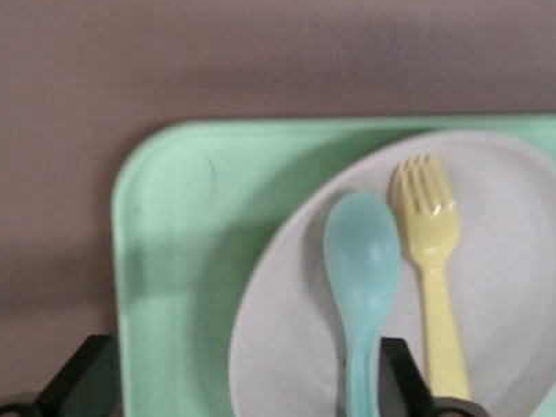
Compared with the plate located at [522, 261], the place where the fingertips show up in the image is lower.
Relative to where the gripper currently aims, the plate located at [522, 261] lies 0.134 m to the right and 0.010 m up.
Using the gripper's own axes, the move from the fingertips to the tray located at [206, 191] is 0.020 m to the left, 0.051 m up and 0.066 m forward.
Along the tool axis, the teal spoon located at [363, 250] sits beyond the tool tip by 0.068 m.
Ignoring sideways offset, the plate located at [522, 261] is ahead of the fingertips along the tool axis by 0.109 m.
